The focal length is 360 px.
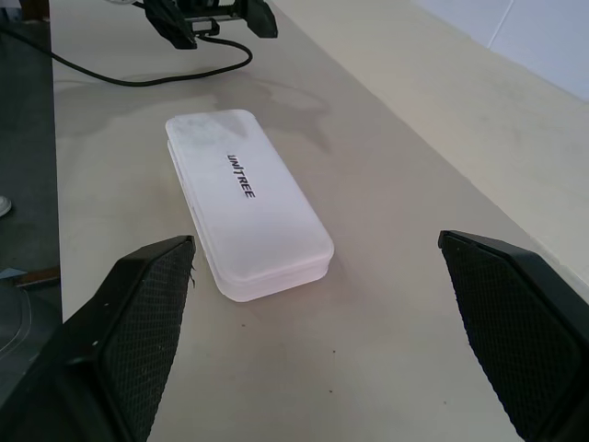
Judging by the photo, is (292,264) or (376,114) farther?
(376,114)

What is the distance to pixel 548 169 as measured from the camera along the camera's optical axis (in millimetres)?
412

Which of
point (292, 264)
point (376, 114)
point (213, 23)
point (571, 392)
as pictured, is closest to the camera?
point (571, 392)

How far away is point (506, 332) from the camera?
7.2cm

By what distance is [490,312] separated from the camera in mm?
78

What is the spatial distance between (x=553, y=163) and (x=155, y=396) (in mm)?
496

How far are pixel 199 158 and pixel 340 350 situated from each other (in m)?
0.178

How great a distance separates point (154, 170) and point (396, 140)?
25.4 cm

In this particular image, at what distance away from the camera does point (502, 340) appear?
0.073 metres

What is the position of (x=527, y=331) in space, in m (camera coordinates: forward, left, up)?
(0.066, -0.044, -0.020)

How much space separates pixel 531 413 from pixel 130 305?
0.074 m

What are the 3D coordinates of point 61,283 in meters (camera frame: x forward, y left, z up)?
(0.258, 0.164, -0.045)

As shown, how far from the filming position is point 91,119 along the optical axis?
1.152 feet

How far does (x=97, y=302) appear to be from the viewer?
6.4cm

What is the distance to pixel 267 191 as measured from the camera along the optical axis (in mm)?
276

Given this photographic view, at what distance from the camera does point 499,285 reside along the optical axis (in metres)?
0.075

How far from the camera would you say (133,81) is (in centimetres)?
39.8

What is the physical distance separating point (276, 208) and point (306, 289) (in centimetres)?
6.1

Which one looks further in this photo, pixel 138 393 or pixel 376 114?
pixel 376 114

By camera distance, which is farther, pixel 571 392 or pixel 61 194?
pixel 61 194

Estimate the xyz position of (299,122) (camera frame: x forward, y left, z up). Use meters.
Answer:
(0.388, -0.011, 0.104)

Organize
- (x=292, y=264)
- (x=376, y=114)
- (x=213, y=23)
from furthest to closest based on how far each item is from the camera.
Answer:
(x=376, y=114) → (x=213, y=23) → (x=292, y=264)

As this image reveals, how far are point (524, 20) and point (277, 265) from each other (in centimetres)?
61.9
